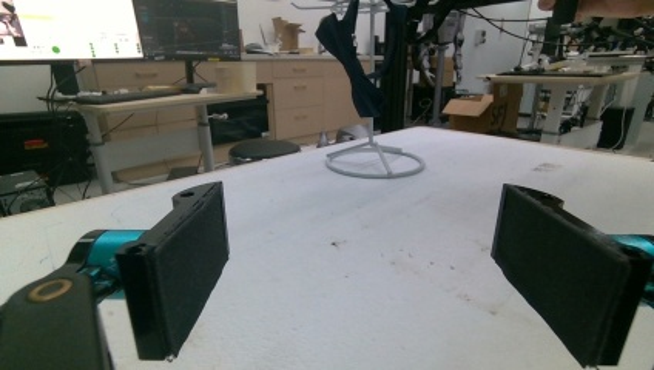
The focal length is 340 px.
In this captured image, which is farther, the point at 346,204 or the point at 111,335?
the point at 346,204

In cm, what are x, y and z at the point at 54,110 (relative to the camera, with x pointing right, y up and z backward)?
(-175.5, 48.0, -213.8)

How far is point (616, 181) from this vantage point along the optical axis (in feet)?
1.31

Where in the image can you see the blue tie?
(350, 53)

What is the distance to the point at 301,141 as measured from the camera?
10.653 feet

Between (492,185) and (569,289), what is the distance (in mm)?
349

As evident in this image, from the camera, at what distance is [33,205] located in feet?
4.22

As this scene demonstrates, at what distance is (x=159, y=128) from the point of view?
8.041 ft

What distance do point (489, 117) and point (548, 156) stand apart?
188.6cm

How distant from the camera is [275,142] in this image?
5.167 ft

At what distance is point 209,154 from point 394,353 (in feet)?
6.61

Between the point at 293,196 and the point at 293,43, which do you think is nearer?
the point at 293,196

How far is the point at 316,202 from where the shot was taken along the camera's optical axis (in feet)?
1.13

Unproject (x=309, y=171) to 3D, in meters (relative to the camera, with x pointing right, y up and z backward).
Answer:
(-0.024, 0.017, -0.441)

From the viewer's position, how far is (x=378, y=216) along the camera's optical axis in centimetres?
31.1

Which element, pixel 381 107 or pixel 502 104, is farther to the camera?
pixel 502 104

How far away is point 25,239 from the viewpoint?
277 millimetres

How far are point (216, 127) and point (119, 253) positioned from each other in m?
2.80
